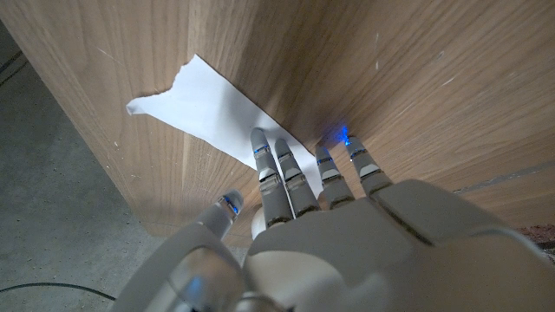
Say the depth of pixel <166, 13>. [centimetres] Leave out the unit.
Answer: 9.4
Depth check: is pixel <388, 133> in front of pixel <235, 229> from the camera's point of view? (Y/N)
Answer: Y
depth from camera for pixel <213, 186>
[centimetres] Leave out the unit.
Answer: 22.5
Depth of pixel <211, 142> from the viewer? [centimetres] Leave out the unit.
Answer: 16.5
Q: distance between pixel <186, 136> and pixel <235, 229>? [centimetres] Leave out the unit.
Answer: 21.8
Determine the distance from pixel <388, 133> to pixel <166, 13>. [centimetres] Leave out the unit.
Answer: 15.2
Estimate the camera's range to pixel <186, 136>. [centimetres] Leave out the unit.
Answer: 16.2
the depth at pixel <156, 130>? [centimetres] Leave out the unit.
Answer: 15.9
